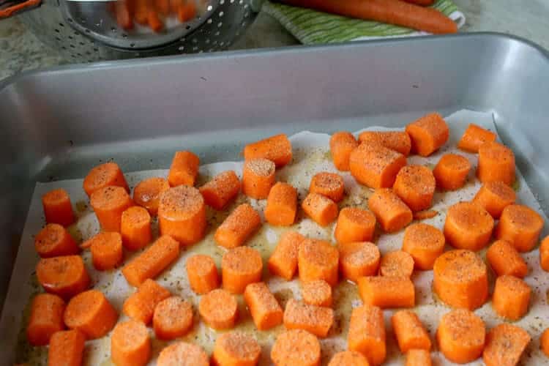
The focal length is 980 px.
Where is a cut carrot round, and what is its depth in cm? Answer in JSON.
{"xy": [182, 214], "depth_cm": 54.6}
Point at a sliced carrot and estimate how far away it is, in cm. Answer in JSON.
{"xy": [460, 279], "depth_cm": 51.6}
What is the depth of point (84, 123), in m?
0.609
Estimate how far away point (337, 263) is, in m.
0.530
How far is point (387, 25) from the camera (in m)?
0.695
